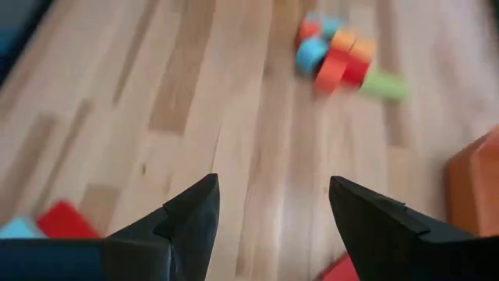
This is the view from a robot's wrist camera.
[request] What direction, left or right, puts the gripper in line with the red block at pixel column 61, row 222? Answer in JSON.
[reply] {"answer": "left"}
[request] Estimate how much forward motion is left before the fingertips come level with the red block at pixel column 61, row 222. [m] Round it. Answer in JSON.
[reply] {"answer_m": 0.12}
